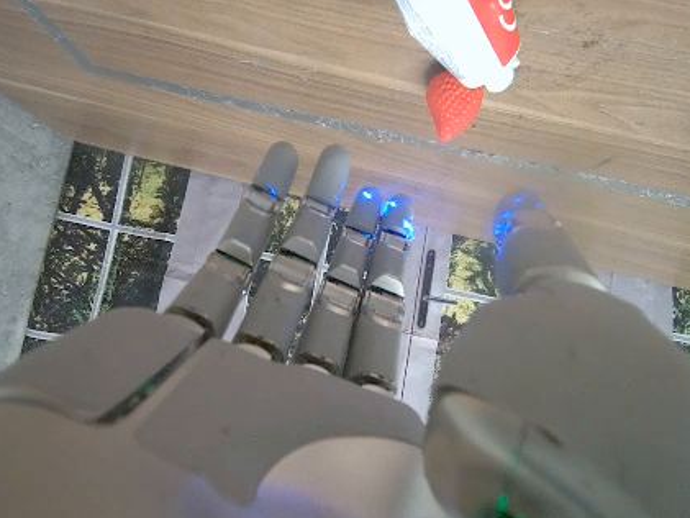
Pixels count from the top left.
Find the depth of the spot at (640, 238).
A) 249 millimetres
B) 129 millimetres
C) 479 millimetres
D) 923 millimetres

C

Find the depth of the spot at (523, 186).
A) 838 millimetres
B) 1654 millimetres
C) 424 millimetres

C

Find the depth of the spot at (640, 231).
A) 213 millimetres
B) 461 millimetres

B

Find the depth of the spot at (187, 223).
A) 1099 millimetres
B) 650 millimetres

B

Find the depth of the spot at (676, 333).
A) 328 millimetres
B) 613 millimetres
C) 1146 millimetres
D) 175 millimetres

B

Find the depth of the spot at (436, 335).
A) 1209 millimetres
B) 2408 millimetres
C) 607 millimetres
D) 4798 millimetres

C

